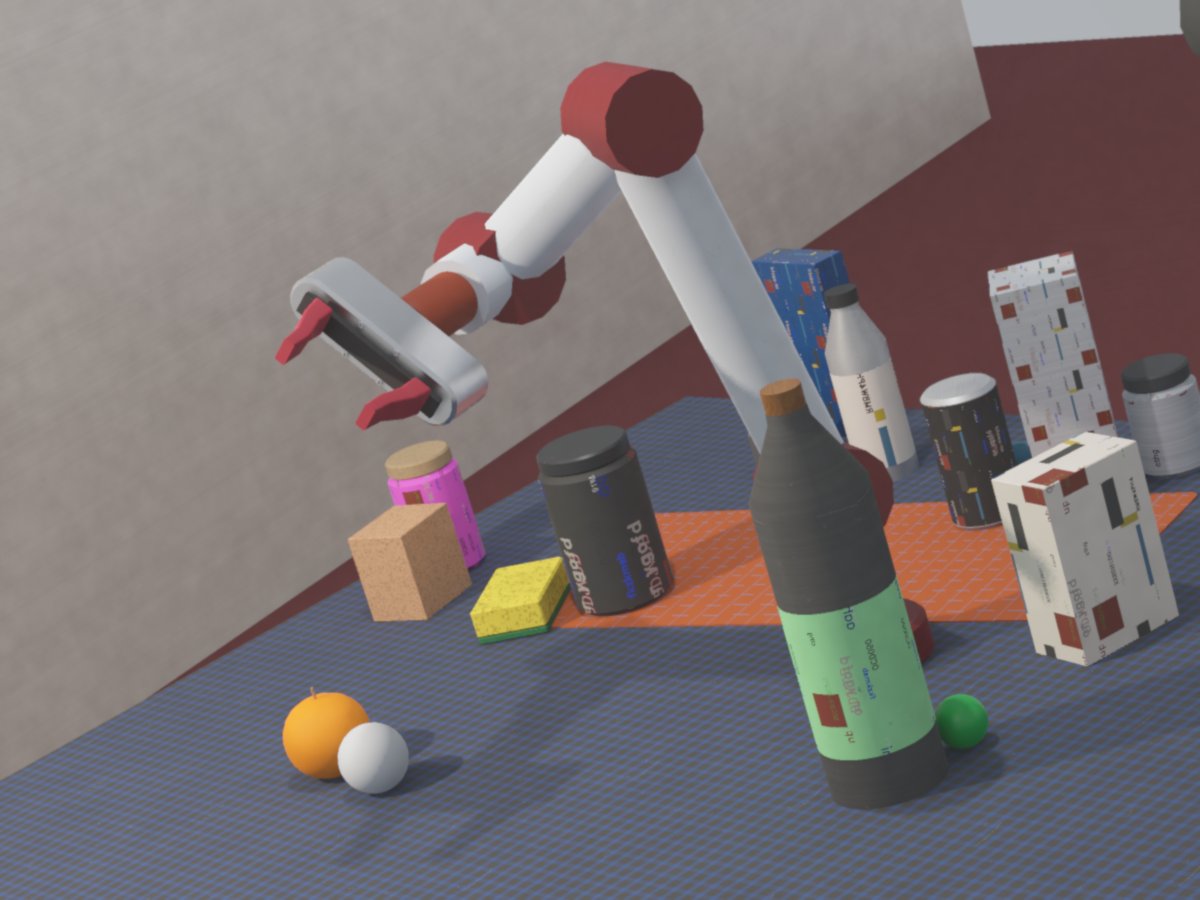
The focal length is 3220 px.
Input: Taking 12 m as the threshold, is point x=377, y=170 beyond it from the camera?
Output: nope
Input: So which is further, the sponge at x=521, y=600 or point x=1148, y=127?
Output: point x=1148, y=127
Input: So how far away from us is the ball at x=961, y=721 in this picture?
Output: approx. 2.34 m
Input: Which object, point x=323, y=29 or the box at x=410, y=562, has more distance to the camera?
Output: point x=323, y=29
